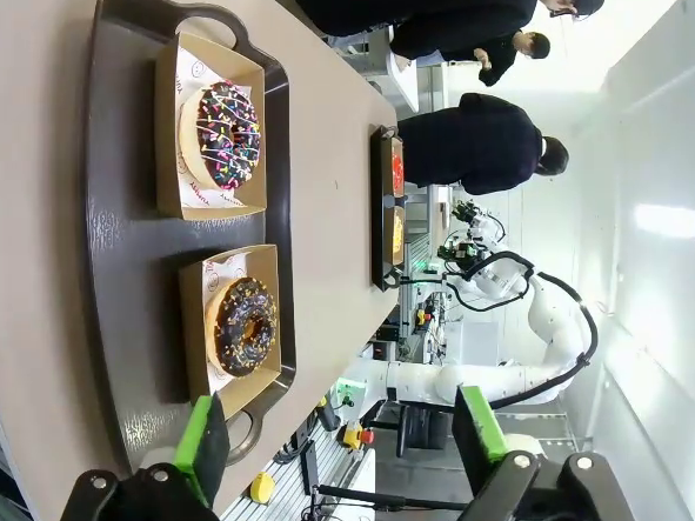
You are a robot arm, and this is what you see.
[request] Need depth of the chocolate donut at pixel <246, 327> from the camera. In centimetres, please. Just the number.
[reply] 38.7
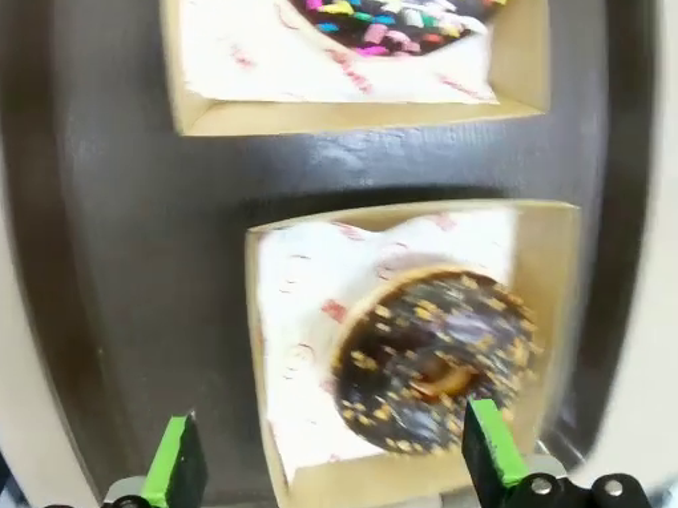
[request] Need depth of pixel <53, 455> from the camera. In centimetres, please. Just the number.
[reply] 21.8
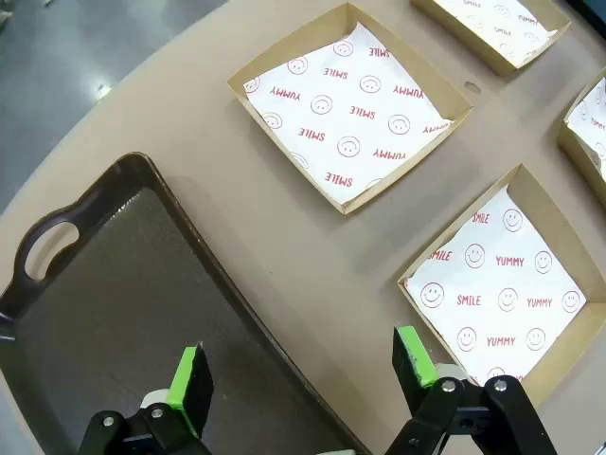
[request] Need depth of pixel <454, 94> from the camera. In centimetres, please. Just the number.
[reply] 23.8
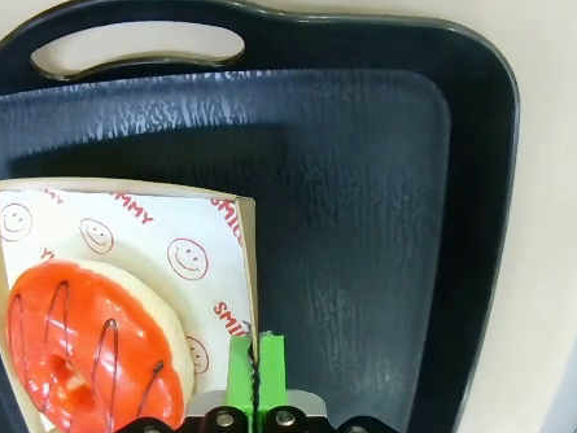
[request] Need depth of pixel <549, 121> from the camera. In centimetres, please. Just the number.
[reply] 19.0
